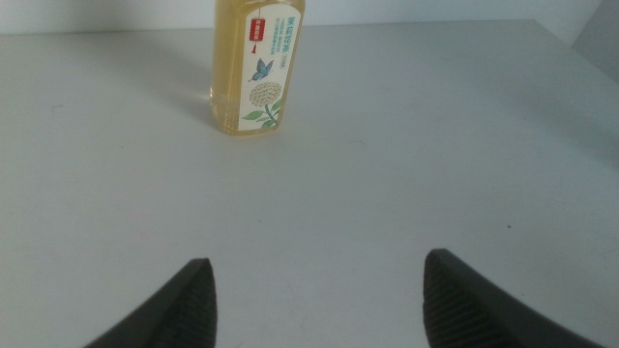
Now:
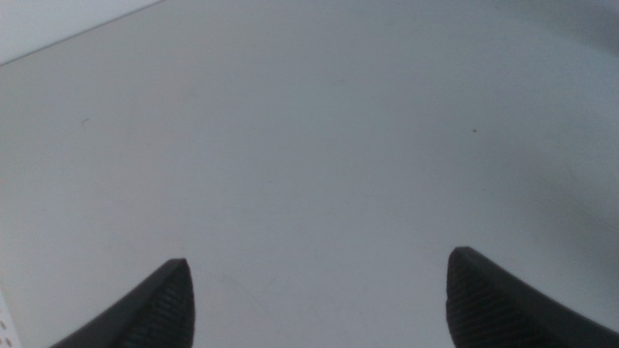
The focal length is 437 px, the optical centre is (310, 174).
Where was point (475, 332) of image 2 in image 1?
on the gripper
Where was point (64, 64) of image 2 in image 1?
[60, 41]
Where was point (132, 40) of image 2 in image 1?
[144, 43]
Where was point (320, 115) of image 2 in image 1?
[330, 157]
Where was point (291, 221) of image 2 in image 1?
[271, 256]
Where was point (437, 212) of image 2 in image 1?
hidden
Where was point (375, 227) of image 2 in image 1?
[378, 290]
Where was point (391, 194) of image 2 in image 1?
[401, 257]
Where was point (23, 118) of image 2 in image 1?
out of view
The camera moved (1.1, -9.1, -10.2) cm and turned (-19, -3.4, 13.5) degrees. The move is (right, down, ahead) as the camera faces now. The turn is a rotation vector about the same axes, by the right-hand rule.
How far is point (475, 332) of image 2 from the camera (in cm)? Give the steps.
Same point in image 1: it moves with the camera, so can't triangulate
Depth ≈ 10.3 cm
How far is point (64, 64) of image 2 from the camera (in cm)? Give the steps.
Same point in image 1: (60, 41)
Lens distortion: small
Corrected for the turn = (60, 41) rotated by (19, 3.4, -13.5) degrees = (15, -60)
Disparity in y = -60 − 64 = -124 px
Pixels from centre = -60 − 174 = -234 px
Depth = (focal length × move down − pixels from centre × move ahead) ÷ disparity = (437 × (-9.1) − (-234) × (-10.2)) ÷ (-124) = (-3976.7 − 2386.8) ÷ (-124) = -6363.5 ÷ (-124) = 51.3 cm
